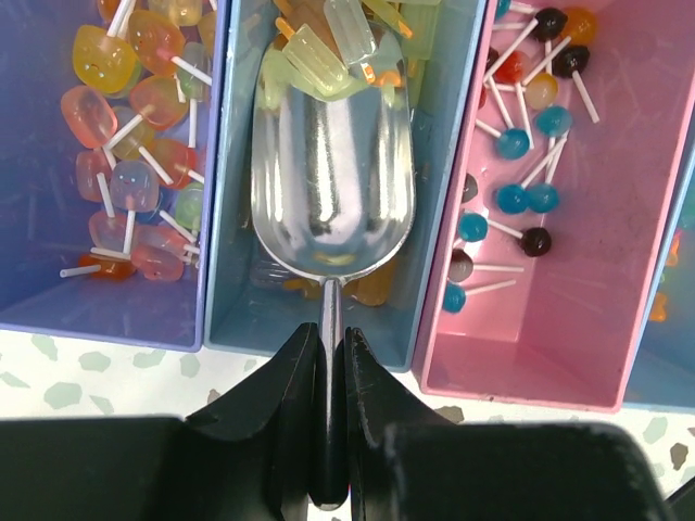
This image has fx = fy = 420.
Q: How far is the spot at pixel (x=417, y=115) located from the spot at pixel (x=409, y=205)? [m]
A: 0.055
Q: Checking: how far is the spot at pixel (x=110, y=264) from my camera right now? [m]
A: 0.200
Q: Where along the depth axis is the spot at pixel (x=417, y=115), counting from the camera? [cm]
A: 18.6
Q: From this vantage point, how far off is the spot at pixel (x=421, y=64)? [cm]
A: 18.5
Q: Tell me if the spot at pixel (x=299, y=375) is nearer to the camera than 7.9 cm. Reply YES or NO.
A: NO
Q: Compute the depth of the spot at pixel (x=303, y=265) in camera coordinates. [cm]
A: 14.6
